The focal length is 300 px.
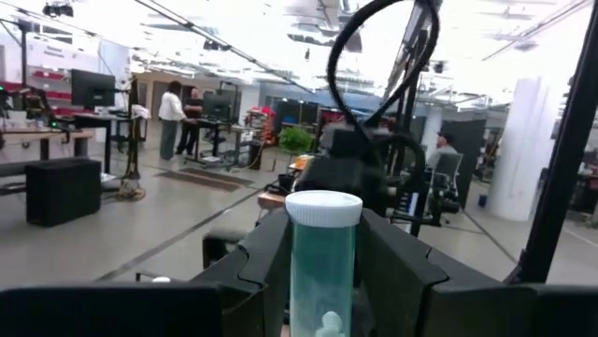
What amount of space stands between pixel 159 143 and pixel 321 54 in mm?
3435

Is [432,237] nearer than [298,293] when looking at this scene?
No

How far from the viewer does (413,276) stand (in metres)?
0.064

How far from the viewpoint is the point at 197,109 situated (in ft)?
17.874

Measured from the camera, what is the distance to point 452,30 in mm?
4768

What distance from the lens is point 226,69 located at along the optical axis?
5.497 metres

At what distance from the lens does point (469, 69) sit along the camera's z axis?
497.7cm

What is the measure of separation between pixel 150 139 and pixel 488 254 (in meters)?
5.708

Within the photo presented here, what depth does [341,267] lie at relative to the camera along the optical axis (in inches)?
3.93

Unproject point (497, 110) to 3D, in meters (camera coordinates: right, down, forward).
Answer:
(3.298, -1.004, 5.031)

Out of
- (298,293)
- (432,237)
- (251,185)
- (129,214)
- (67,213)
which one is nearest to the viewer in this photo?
(298,293)

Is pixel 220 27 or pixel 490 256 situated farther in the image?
pixel 220 27

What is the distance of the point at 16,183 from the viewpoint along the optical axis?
9.438ft

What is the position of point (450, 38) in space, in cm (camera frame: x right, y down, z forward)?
(247.4, -217.5, 495.3)

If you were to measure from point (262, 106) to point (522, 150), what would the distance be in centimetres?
438.7

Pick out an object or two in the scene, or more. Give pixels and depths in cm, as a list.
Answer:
- white cap [324,211]: 9.6 cm

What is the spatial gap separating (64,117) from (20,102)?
0.382 meters

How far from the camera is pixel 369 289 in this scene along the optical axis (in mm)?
90
